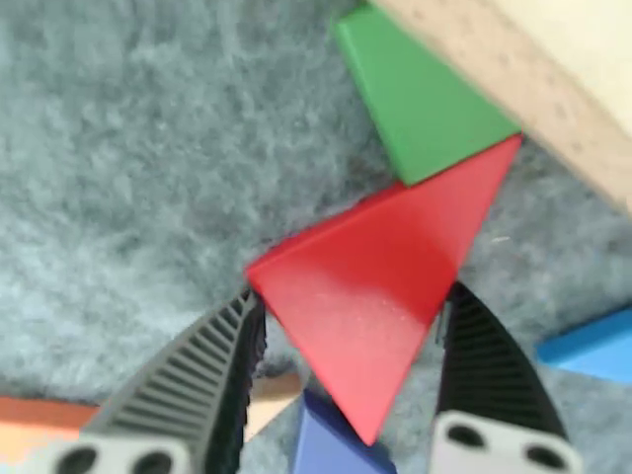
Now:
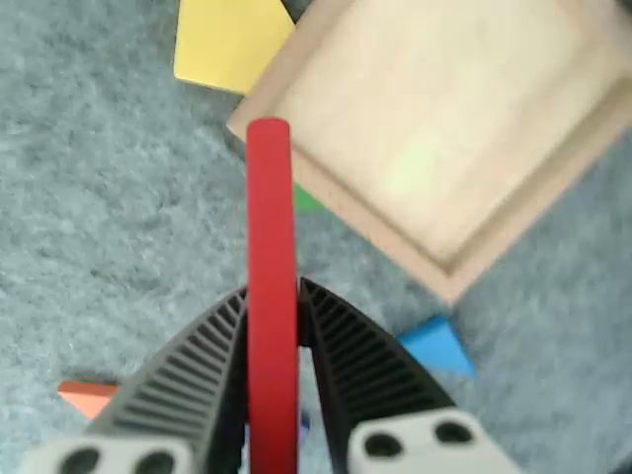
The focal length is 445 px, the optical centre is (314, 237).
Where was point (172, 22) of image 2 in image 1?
out of view
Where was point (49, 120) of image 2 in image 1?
out of view
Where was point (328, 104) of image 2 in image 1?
out of view
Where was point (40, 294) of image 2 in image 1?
out of view
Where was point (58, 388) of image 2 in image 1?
out of view
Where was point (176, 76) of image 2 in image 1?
out of view
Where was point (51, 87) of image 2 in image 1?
out of view
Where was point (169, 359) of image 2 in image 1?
on the gripper
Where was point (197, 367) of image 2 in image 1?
on the gripper
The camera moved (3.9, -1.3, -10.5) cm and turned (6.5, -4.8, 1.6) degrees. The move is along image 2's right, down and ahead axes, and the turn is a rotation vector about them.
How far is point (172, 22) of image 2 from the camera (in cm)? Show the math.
Match in image 1: out of view, so can't triangulate
Estimated depth: about 17.7 cm
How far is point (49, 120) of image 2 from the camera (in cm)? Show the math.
Match in image 1: out of view, so can't triangulate
Estimated depth: about 19.2 cm
